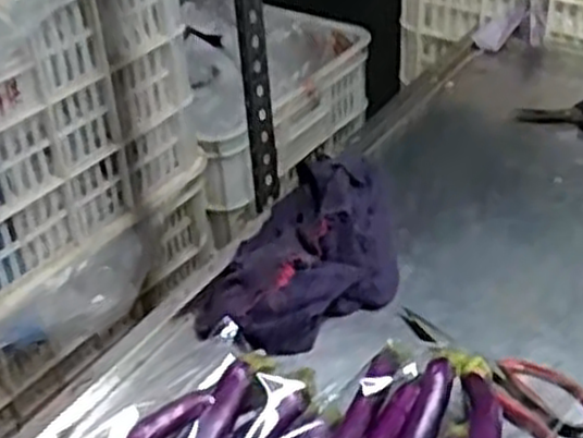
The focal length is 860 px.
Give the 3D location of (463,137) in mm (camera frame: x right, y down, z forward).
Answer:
(213, -100, 1054)

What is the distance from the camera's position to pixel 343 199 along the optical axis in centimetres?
85.2

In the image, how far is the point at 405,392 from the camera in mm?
650

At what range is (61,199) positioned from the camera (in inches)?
39.25

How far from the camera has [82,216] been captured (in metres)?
1.040

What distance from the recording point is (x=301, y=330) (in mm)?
769

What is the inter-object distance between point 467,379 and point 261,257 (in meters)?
0.246

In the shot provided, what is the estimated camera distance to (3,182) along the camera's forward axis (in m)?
0.915

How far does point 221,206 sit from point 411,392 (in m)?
0.730

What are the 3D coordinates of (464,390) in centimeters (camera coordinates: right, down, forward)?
(13.2, 13.0, 64.7)

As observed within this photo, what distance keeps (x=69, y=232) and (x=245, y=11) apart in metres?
0.371

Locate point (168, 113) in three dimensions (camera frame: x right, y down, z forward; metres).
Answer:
(-0.157, -0.134, 1.107)

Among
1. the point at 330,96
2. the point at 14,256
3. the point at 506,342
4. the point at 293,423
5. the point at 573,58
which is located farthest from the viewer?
the point at 330,96

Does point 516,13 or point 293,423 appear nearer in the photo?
point 293,423

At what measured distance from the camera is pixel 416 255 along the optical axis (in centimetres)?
86.2

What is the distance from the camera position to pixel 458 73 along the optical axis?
1182 mm

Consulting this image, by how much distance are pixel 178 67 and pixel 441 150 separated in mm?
346

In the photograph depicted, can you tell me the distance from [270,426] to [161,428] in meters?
0.091

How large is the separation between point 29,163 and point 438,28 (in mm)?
670

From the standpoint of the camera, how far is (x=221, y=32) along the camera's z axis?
161.9cm

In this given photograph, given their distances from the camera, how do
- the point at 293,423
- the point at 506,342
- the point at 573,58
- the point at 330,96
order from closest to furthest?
the point at 293,423, the point at 506,342, the point at 573,58, the point at 330,96

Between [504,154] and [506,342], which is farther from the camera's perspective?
[504,154]

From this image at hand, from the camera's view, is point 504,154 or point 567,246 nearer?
point 567,246
